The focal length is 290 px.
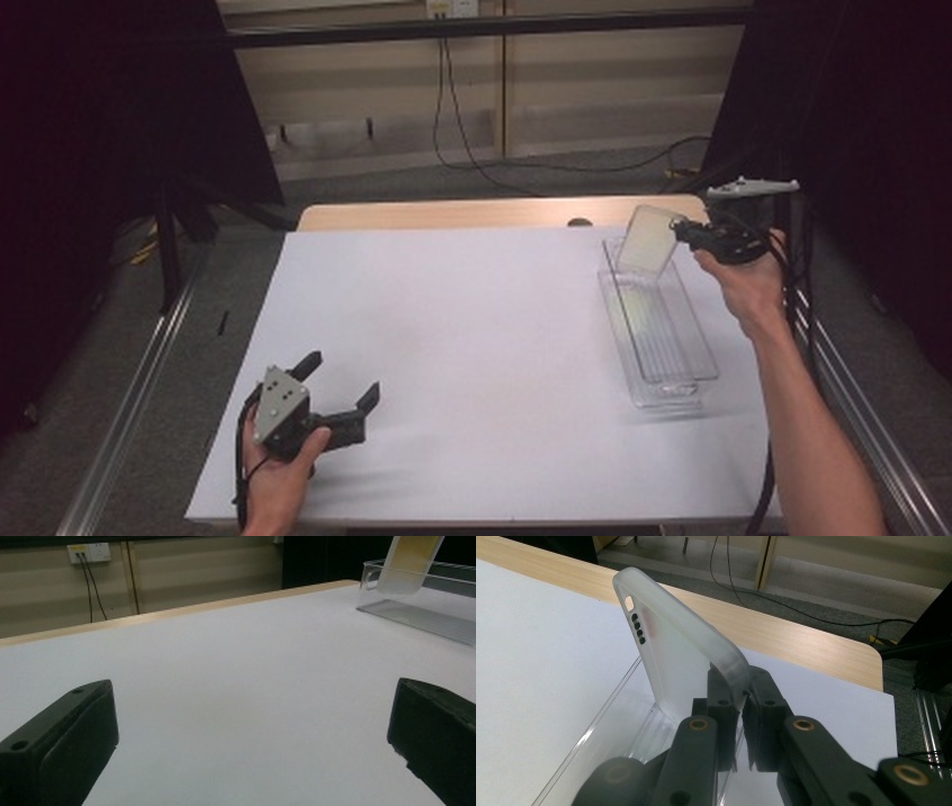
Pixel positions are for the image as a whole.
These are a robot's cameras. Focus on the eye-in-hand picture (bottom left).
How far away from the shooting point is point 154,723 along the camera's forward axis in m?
0.23

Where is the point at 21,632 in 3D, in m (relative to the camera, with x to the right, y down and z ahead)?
(-0.956, -0.168, 1.206)

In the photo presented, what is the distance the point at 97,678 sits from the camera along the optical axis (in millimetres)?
283

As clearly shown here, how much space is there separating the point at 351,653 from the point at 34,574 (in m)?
1.33

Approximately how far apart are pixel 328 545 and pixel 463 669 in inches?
50.85

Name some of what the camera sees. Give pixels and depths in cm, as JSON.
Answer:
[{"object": "case", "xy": [416, 549], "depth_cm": 43.3}, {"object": "wall socket", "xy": [89, 552], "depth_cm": 122.1}]

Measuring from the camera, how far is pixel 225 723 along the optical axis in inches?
9.11

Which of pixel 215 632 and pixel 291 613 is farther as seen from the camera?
pixel 291 613

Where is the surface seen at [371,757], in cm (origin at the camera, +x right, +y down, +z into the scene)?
(9.4, 6.1, 20.5)

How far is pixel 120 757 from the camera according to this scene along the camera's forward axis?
0.20 metres

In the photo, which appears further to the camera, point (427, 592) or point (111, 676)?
point (427, 592)

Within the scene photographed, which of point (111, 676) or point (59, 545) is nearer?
point (111, 676)

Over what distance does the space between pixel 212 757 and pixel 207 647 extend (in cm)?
17.5

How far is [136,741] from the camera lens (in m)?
0.21

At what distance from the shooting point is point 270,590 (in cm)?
196.5

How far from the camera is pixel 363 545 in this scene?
1.27 m

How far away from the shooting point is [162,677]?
289 millimetres

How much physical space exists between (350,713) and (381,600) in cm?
26.7
